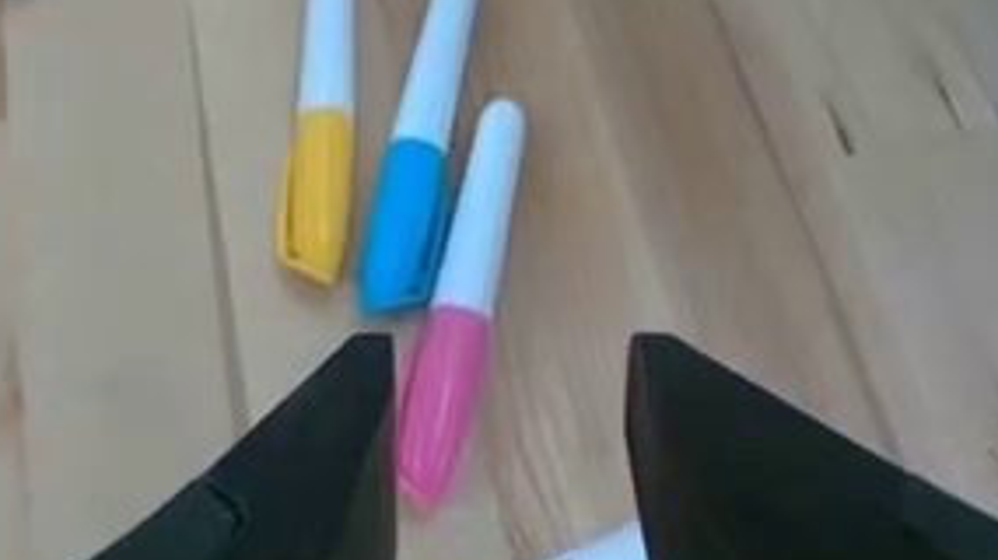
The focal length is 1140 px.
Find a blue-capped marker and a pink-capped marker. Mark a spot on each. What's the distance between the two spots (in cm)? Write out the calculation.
Blue-capped marker: pixel (411, 183), depth ≈ 23.4 cm
Pink-capped marker: pixel (449, 365), depth ≈ 21.7 cm
Difference in the image plane ≈ 3.5 cm
Depth difference = 23.4 − 21.7 = 1.7 cm
Total distance = √(difference in the image plane² + depth difference²) = √(3.5² + 1.7²) = 3.9 cm
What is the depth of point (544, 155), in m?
0.250
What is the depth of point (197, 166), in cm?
24.9
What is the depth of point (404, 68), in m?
0.259
